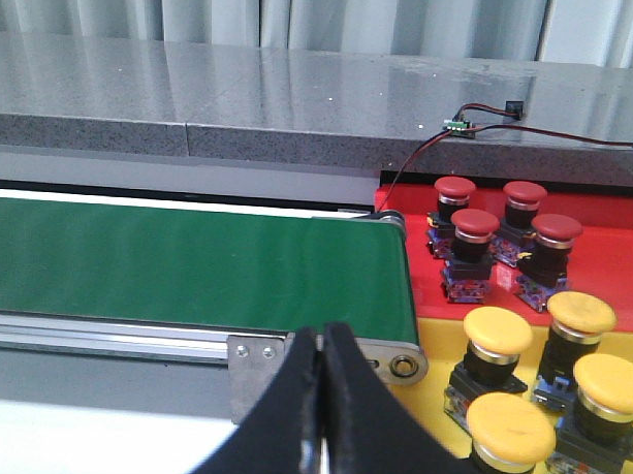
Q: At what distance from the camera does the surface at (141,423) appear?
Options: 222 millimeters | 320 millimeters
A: 320 millimeters
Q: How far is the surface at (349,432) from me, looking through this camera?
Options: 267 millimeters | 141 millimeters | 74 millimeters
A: 74 millimeters
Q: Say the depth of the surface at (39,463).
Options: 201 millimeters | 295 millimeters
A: 295 millimeters
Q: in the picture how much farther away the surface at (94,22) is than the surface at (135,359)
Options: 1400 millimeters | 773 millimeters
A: 773 millimeters
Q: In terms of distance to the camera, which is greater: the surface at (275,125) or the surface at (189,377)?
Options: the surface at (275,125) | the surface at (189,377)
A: the surface at (275,125)
